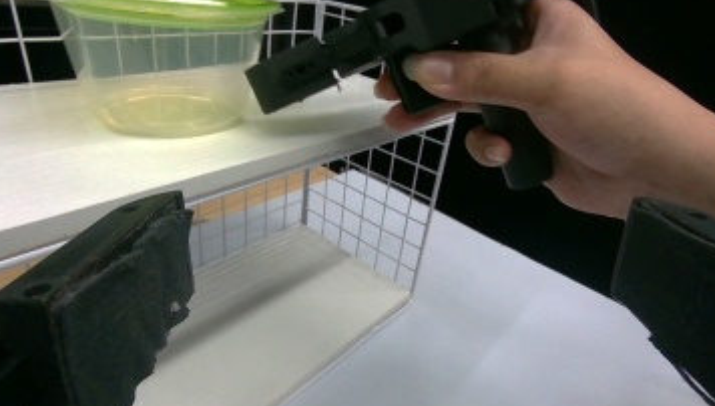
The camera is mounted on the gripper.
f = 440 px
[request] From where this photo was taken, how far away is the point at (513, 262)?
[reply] 20.0 inches
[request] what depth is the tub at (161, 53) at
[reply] 7.4 inches
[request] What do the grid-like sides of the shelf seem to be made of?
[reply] They seem to be made of white-coated metal wire.
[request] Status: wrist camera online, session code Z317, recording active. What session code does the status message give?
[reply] Z317
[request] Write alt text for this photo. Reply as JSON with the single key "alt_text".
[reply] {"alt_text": "A hand holds a black device beside a clear container with a green lid on a white shelf with wire grid sides."}
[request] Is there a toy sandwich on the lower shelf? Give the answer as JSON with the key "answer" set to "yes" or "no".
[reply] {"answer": "no"}
